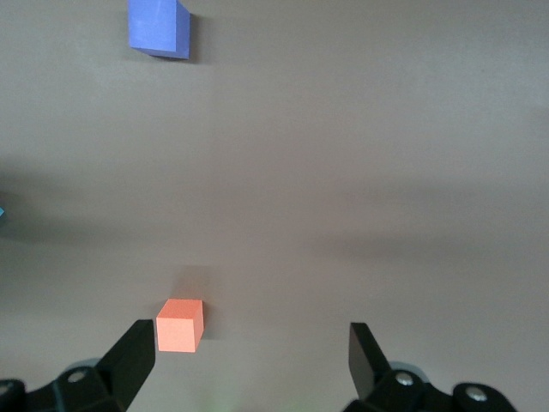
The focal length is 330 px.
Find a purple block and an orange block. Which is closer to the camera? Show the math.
Purple block: pixel (157, 27), depth ≈ 40.7 cm
Orange block: pixel (180, 326), depth ≈ 53.1 cm
Compare the depths: 40.7 < 53.1
Answer: purple block
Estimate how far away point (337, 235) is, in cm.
54.4
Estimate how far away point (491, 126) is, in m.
0.492
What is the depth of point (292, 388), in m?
0.634
